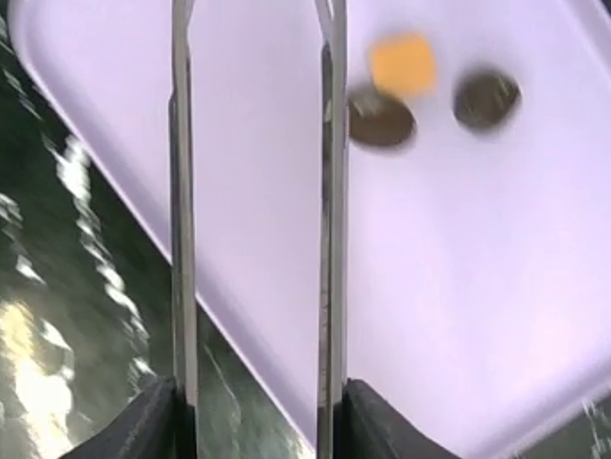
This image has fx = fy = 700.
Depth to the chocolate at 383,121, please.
31.5 cm
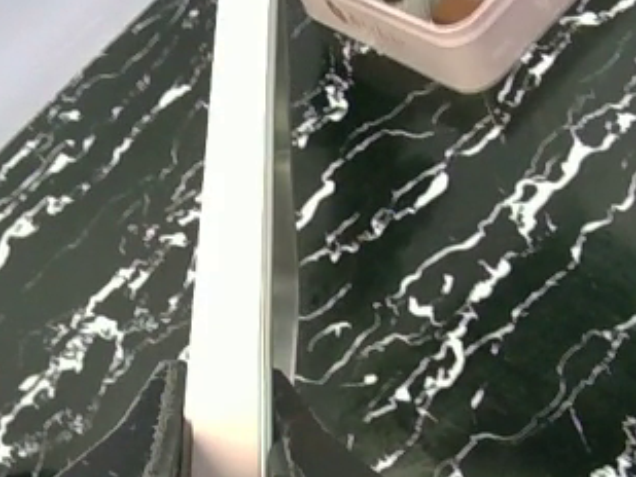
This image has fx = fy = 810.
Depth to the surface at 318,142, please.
54.6 cm
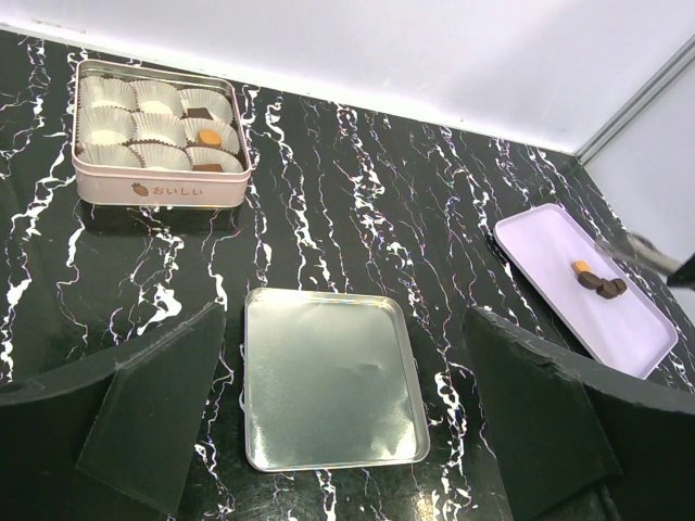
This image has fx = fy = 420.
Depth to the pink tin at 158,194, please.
47.0 cm
